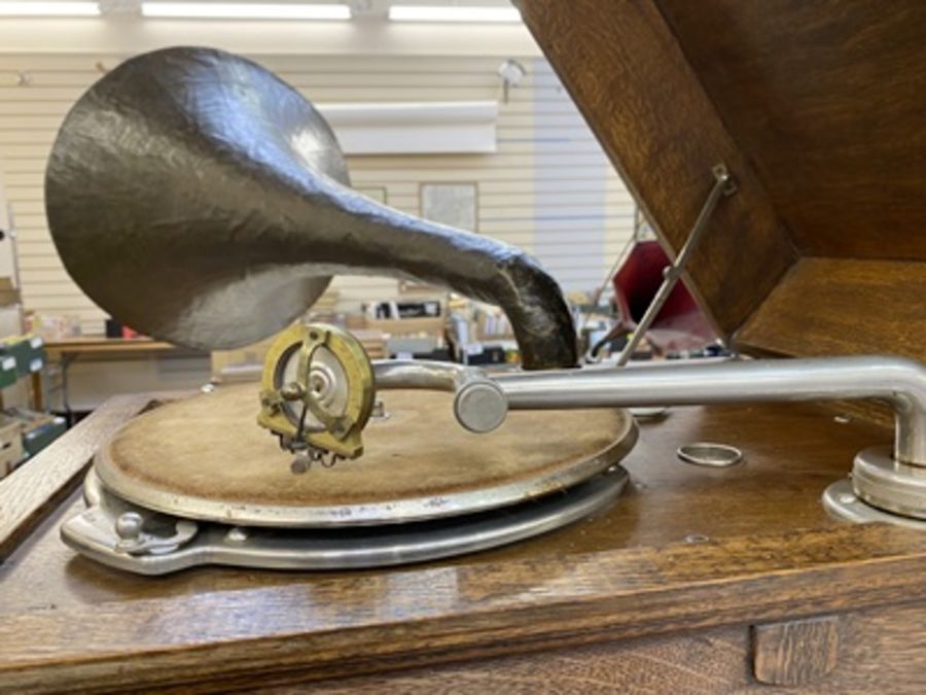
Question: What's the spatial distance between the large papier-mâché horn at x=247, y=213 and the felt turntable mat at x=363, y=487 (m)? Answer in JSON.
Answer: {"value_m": 0.268}

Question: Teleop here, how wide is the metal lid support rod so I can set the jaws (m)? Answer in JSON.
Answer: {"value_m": 0.011}

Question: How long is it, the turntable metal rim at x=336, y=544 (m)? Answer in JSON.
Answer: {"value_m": 0.284}

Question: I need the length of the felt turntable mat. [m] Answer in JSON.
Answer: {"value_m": 0.305}

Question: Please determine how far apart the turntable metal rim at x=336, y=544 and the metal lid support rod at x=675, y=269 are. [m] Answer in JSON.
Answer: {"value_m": 0.376}

